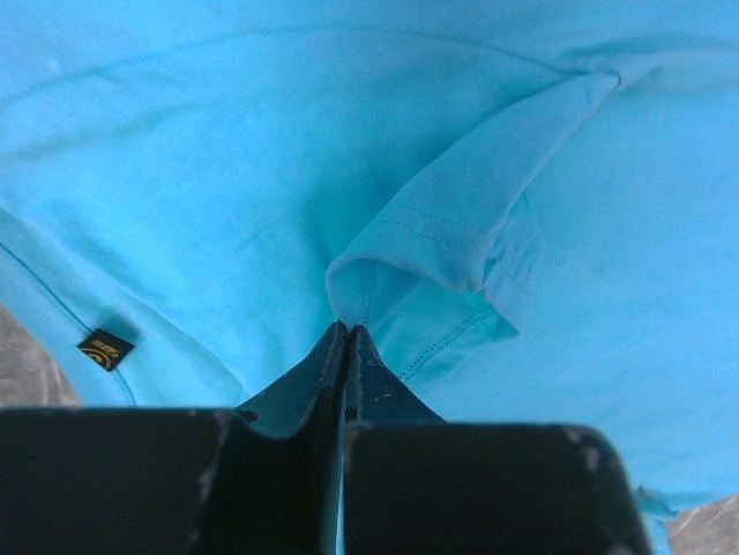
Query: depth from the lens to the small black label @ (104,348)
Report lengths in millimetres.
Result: approximately 173 mm
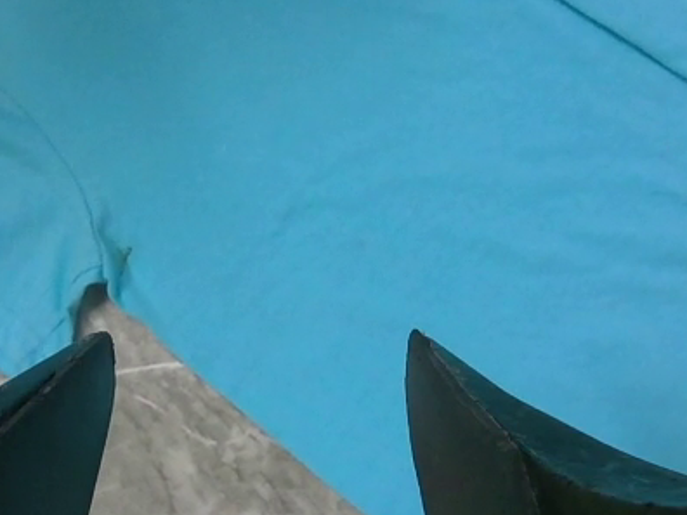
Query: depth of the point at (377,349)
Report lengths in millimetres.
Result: approximately 306 mm
